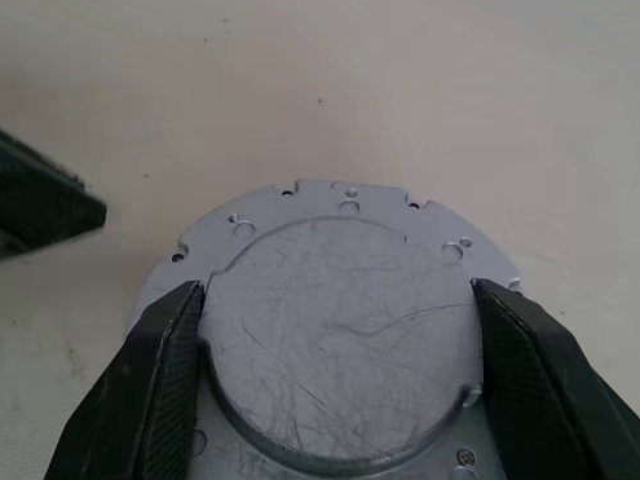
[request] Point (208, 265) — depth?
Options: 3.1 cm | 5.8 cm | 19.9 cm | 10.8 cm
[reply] 10.8 cm
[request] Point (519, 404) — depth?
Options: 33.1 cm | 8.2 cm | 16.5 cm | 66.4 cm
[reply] 8.2 cm
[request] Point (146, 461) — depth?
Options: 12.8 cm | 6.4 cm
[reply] 6.4 cm
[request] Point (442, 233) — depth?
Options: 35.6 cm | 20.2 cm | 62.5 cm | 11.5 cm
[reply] 11.5 cm
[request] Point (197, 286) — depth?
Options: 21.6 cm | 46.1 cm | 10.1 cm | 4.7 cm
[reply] 10.1 cm
